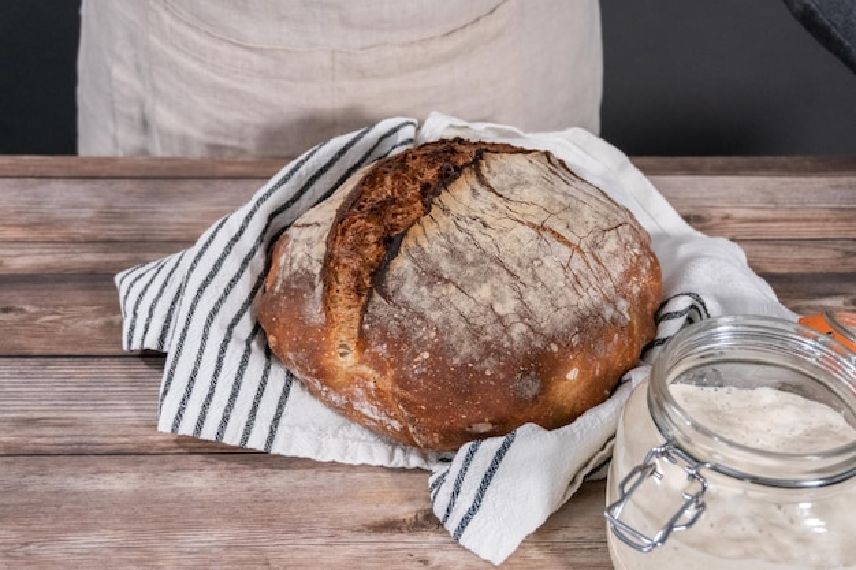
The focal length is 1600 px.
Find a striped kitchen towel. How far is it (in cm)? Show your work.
Position in the image: (302, 425)
Edges: (127, 338), (789, 316)
Apparent size = sqrt((789 - 127)^2 + (338 - 316)^2) = 662 px
Actual size ≈ 42.1 cm
Depth = focal length * actual size / apparent size = 1600 * 42.1 / 662 = 101.8 cm
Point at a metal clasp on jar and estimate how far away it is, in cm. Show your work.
Position in the image: (672, 520)
Edges: (622, 541), (691, 459)
Apparent size = sqrt((691 - 622)^2 + (541 - 459)^2) = 107 px
Actual size ≈ 5.5 cm
Depth = focal length * actual size / apparent size = 1600 * 5.5 / 107 = 82.2 cm
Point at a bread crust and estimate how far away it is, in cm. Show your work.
Position in the image: (462, 295)
Edges: (257, 309), (659, 282)
Apparent size = sqrt((659 - 257)^2 + (309 - 282)^2) = 403 px
Actual size ≈ 24.4 cm
Depth = focal length * actual size / apparent size = 1600 * 24.4 / 403 = 96.9 cm
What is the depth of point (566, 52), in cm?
133.0
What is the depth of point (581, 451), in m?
0.94
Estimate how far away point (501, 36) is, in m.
1.25
